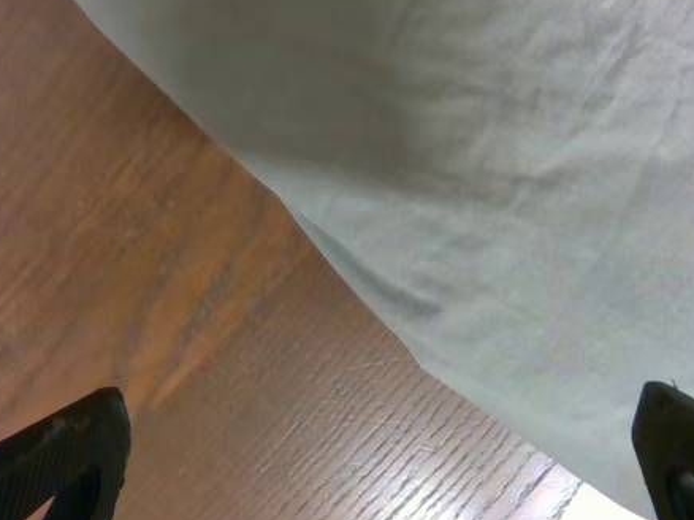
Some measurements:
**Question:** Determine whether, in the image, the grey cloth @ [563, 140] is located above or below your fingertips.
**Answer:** above

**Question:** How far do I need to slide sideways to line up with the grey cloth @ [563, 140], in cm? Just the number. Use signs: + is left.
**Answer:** -6.6

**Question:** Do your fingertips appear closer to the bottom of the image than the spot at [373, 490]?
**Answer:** no

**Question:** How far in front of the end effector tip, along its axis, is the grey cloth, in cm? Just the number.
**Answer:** 11.2

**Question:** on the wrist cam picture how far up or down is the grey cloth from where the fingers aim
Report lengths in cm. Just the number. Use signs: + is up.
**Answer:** 2.7

